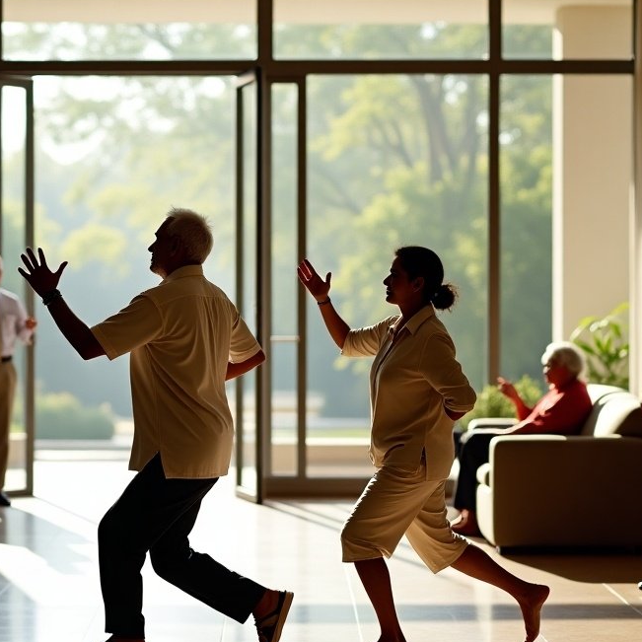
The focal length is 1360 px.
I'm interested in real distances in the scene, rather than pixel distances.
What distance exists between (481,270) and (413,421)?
34.4 ft

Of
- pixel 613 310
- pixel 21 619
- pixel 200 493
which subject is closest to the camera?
pixel 200 493

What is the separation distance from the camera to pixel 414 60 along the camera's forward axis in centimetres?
935

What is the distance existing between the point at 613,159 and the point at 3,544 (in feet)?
21.0

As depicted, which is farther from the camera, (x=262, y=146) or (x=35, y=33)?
(x=35, y=33)

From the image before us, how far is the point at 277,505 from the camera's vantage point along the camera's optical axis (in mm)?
8833

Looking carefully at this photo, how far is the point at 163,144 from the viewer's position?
20.1 meters

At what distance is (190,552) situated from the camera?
447cm

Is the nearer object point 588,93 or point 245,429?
point 245,429

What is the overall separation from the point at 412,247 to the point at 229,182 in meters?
15.0

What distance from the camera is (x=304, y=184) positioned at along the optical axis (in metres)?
9.30

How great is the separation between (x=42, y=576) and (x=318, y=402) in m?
9.49

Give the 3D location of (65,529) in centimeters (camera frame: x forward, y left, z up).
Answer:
(759, 143, -117)

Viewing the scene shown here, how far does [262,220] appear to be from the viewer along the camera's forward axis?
9096 millimetres

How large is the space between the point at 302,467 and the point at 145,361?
16.7 ft

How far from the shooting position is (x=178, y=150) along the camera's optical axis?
20023 mm

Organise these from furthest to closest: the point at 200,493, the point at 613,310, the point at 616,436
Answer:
the point at 613,310 > the point at 616,436 > the point at 200,493

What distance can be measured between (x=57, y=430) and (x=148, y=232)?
3545 millimetres

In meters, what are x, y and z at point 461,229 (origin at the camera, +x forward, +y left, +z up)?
(15.08, -1.54, 1.01)

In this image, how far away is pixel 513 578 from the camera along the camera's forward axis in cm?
468

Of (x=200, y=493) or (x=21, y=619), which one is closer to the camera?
(x=200, y=493)

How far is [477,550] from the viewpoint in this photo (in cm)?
466

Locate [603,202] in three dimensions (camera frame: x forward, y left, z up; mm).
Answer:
(11248, -2307, 967)
